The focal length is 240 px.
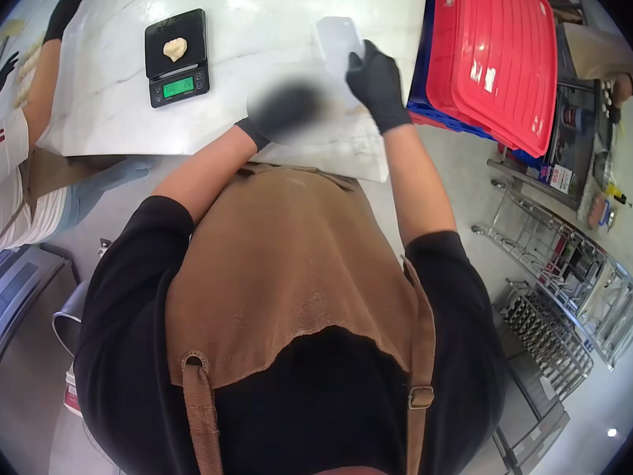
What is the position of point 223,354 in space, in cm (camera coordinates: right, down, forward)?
(-6.3, 8.0, 14.5)

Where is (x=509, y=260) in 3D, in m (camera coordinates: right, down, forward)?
(2.282, 0.265, 2.195)

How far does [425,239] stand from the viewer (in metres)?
0.347

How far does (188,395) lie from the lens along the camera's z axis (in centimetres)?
12.0

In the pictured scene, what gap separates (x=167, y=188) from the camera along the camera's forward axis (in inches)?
12.01

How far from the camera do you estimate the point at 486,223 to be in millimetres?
1976

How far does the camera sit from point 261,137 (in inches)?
15.04

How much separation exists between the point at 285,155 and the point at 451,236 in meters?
0.345

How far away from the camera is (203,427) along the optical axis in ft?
0.363

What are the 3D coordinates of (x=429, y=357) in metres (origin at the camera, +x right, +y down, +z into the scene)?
(0.092, 0.096, 0.165)

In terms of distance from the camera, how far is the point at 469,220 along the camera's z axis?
1901 millimetres

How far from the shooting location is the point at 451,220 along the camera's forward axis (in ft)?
1.111

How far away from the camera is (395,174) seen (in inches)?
13.58
